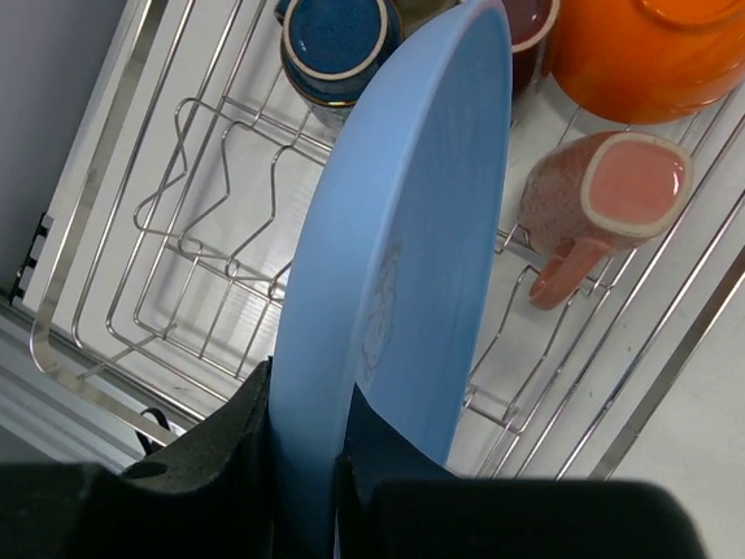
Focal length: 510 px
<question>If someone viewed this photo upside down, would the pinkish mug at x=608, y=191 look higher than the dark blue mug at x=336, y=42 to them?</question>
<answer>Yes</answer>
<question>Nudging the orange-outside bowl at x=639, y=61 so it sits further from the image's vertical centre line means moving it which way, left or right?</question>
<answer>Right</answer>
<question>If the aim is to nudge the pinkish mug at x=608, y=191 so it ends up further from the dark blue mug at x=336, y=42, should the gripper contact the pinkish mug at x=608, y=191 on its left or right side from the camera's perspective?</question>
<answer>Left</answer>
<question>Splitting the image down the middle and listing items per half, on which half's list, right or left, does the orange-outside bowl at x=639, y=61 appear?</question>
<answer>Right</answer>
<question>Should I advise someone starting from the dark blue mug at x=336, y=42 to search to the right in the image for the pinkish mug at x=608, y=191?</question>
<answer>Yes</answer>
